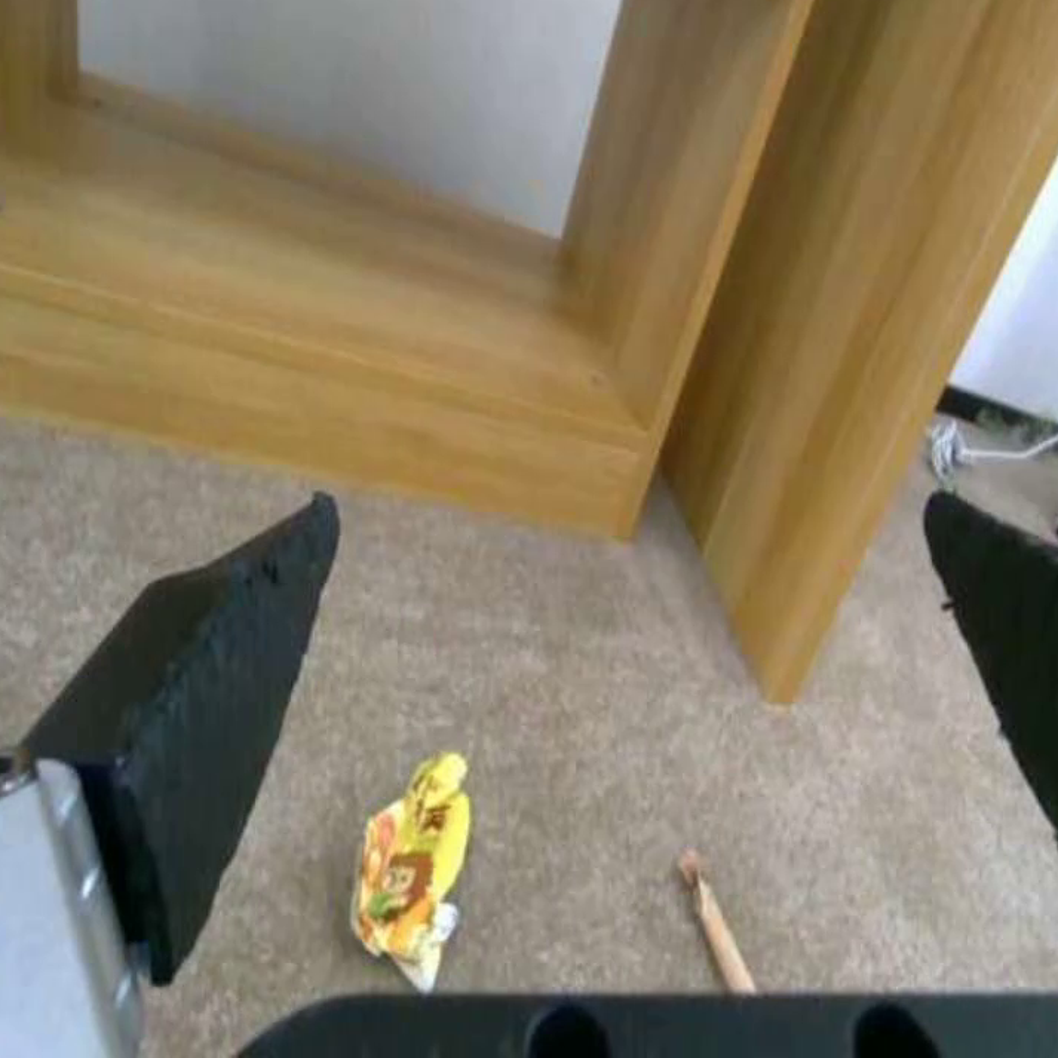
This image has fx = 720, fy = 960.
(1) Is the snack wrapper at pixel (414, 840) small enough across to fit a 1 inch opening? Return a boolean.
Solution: False
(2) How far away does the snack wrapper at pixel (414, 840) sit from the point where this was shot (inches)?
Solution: Close to 15.4 inches.
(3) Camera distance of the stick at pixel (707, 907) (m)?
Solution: Depth: 0.433 meters.
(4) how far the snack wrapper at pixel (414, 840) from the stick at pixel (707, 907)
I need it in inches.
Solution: My estimate is 7.0 inches.
